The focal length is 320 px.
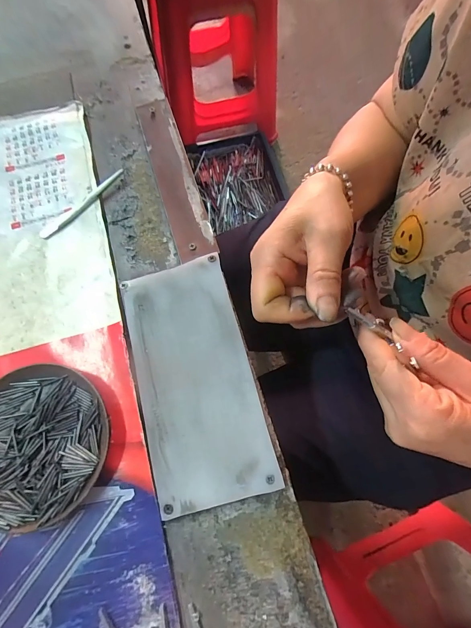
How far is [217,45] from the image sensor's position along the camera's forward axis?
1109 millimetres

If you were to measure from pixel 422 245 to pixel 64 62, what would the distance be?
466mm

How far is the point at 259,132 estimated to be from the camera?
3.638ft

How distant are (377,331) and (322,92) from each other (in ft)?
4.683

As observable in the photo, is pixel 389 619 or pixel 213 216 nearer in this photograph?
pixel 389 619

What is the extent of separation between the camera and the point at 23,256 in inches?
12.09

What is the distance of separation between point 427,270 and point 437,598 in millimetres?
916

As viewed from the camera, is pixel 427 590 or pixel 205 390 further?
pixel 427 590

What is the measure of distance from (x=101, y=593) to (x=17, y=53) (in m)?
0.592

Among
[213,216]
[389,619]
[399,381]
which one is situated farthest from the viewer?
[213,216]

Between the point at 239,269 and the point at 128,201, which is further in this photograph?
the point at 239,269

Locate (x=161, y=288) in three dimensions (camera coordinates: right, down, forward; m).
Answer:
(-0.067, -0.023, 0.285)

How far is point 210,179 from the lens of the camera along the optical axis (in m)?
1.096

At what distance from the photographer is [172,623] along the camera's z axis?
0.218 m

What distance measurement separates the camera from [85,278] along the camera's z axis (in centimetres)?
29.6

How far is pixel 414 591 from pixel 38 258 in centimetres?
104.3

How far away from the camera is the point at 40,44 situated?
0.404 metres

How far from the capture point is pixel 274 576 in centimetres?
22.7

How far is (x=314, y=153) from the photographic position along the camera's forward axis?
1183 mm

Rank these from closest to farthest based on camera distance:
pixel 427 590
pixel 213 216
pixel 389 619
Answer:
pixel 389 619
pixel 427 590
pixel 213 216

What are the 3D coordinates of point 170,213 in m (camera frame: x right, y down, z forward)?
(-0.065, -0.100, 0.315)

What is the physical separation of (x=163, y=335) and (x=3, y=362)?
143mm

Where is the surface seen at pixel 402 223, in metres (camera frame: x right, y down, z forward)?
(0.153, -0.083, 0.291)
